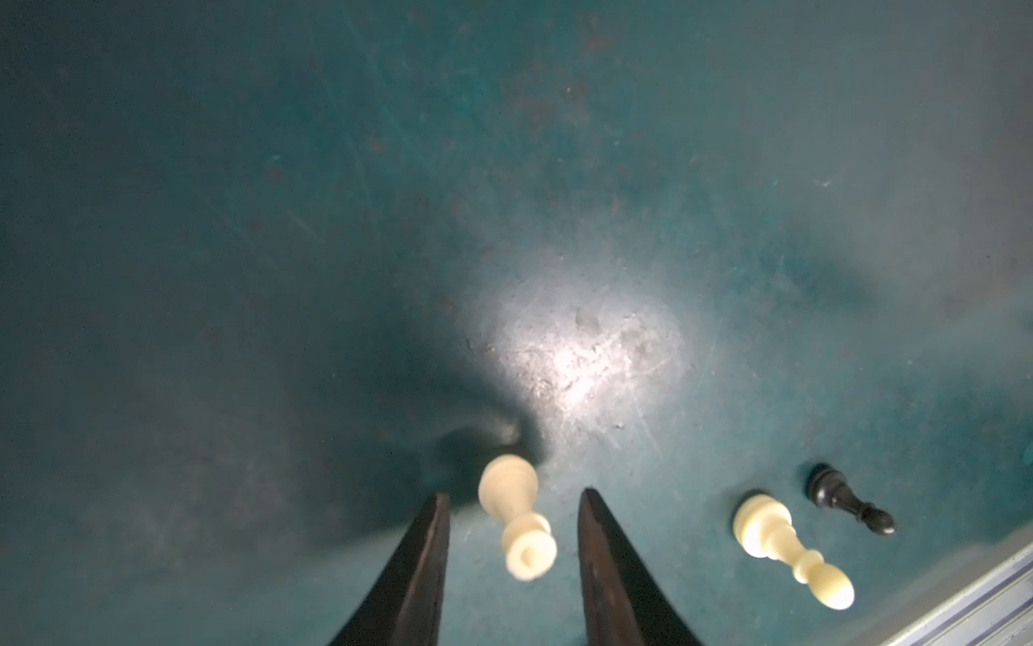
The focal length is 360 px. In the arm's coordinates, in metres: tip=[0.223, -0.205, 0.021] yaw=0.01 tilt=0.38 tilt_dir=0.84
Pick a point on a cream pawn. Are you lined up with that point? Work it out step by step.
Cream pawn: pixel (516, 517)
Spot straight below the gripper: (512, 519)
Gap right in the picture ≈ 0.000 m
Gap up in the picture ≈ 0.006 m
Picture right, in the arm's axes = (cos(yaw), sin(yaw)) = (cos(0.01), sin(0.01)) = (1.000, 0.010)
Picture up, in the arm's axes = (-sin(yaw), cos(yaw)) = (-0.010, 1.000)
Move = gap right × picture right + gap up × picture up = 0.000 × (1.000, 0.010) + 0.006 × (-0.010, 1.000) = (0.000, 0.006) m
New position = tip + move = (0.223, -0.205) + (0.000, 0.006) = (0.223, -0.199) m
Length of the move = √(0.000² + 0.006²) = 0.006 m
Lined up (within 0.02 m)? 0.006 < 0.02, so yes
